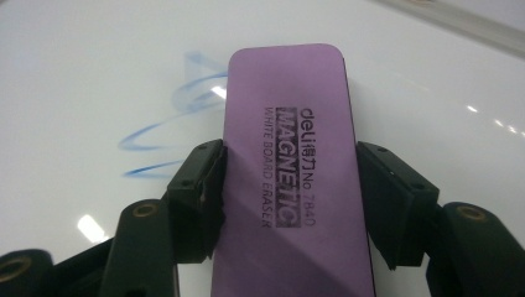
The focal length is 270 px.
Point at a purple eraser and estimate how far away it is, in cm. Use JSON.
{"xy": [292, 253], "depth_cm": 7.8}
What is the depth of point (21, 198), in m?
0.135
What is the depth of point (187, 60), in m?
0.159
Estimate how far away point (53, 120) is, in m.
0.151
